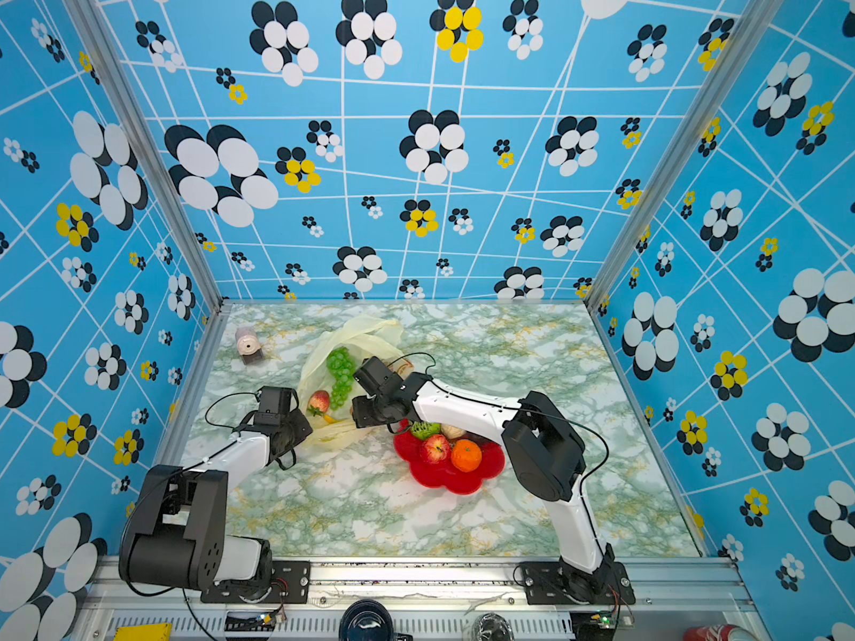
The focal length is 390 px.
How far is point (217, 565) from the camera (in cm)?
47.1
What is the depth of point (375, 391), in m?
0.755
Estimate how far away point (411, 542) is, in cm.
80.1
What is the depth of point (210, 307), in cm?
124.8
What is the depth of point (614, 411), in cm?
98.9
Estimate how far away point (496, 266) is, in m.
1.179
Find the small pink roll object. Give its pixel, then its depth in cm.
(247, 341), 102.2 cm
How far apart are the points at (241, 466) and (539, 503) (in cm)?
63.7
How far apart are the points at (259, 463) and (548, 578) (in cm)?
58.7
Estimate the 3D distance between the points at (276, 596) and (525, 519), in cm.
51.6
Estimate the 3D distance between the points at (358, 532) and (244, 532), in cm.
23.5
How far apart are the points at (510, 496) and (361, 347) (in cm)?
47.0
